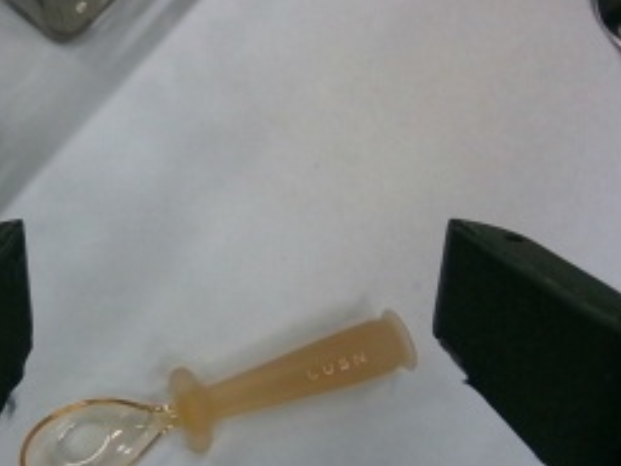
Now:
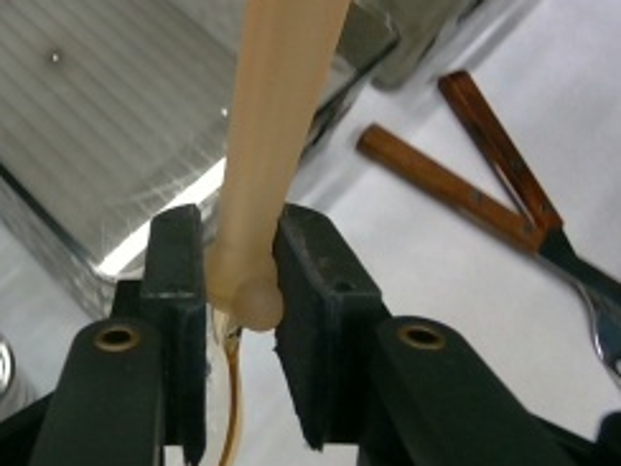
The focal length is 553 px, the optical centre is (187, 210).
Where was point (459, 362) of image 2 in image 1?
on the gripper
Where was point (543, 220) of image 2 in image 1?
out of view
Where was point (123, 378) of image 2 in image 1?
on the gripper
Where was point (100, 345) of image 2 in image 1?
on the gripper
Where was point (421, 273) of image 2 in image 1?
out of view
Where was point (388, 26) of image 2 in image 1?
out of view
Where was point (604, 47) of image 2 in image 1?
out of view
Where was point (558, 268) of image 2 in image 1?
out of view
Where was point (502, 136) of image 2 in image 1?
out of view
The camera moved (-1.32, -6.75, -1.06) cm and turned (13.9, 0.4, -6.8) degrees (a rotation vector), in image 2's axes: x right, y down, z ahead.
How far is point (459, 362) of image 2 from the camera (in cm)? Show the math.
Same point in image 1: it moves with the camera, so can't triangulate
Depth by eye ≈ 6.4 cm
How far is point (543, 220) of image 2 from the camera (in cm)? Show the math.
Same point in image 1: out of view, so can't triangulate
Depth by eye ≈ 26.4 cm
